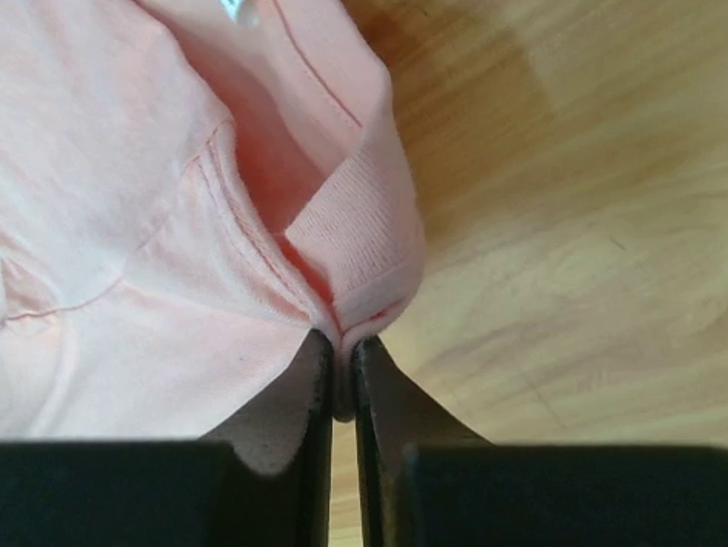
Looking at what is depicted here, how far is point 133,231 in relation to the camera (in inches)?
9.17

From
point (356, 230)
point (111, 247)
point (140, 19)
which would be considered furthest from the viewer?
point (111, 247)

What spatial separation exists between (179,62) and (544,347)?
141mm

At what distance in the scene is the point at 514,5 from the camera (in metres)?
0.134

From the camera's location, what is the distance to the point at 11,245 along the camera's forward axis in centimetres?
29.0

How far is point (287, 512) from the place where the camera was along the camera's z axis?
4.8 cm

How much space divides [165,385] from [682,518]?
0.257 metres

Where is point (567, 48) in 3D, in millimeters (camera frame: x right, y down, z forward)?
(46, -51, 133)

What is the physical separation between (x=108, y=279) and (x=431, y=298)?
0.148 metres

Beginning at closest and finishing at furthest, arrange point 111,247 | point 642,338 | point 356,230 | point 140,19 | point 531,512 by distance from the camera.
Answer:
1. point 531,512
2. point 356,230
3. point 642,338
4. point 140,19
5. point 111,247

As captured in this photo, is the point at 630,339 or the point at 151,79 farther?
the point at 151,79

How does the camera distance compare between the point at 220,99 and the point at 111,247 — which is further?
the point at 111,247

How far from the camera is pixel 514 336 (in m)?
0.179

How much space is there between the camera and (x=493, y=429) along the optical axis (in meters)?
0.202

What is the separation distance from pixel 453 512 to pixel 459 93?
0.438 feet

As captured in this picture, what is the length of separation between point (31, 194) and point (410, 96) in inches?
7.55

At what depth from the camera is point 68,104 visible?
0.725ft

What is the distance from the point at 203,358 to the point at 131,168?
79 millimetres

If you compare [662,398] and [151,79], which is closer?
[662,398]

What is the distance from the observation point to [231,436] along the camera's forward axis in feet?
0.255

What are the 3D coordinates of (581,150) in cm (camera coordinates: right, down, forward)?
(5.2, -3.0, 14.3)

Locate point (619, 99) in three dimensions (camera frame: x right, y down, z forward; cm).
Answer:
(5.7, -3.9, 13.3)

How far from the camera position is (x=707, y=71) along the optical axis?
123mm
